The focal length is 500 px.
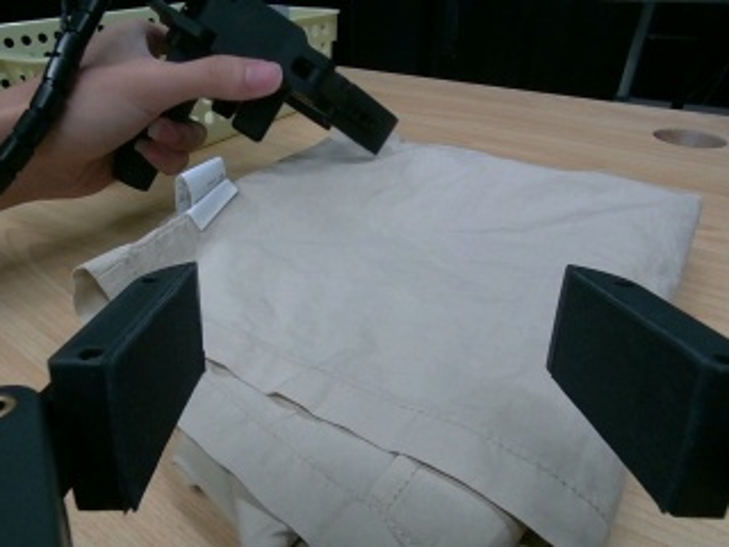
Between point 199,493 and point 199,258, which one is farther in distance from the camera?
point 199,258

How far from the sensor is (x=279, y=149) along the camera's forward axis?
382 millimetres

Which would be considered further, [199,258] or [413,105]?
[413,105]

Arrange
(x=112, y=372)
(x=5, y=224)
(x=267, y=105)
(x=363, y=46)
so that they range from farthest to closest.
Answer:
(x=363, y=46), (x=5, y=224), (x=267, y=105), (x=112, y=372)

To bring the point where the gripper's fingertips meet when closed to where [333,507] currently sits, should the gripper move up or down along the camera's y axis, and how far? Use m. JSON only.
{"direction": "down", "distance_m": 0.048}

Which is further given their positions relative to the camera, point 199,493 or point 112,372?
point 199,493

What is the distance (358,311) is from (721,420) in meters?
0.123

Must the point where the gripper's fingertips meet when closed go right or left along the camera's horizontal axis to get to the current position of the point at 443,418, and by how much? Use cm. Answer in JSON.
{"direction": "right", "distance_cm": 2.1}

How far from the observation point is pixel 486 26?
2070 millimetres

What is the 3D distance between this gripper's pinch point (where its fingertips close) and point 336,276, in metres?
0.086

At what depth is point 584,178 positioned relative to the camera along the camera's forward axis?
24.2 centimetres

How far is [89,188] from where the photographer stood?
0.803 feet

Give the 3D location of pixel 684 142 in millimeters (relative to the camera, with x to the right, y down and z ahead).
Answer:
(246, -101, 400)

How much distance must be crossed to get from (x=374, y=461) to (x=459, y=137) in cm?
33.2

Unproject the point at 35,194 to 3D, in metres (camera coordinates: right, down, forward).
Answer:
(-0.158, -0.038, 0.225)

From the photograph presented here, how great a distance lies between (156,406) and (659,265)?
18.8 cm

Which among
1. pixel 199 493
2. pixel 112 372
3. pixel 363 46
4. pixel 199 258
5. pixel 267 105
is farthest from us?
pixel 363 46

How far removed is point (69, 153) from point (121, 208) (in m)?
0.083

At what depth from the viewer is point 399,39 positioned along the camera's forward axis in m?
1.617

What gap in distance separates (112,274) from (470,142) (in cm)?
30.5

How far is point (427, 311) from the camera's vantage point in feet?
0.584

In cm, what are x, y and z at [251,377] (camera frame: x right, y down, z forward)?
(-3.5, 3.2, 15.0)

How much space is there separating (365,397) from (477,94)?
1.508ft

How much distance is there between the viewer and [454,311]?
177 millimetres

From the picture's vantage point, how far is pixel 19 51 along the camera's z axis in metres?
0.413

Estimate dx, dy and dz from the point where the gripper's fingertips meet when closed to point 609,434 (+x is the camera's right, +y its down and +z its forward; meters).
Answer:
(0.041, 0.021, -0.027)

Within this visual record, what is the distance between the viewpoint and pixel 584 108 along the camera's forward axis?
0.482m
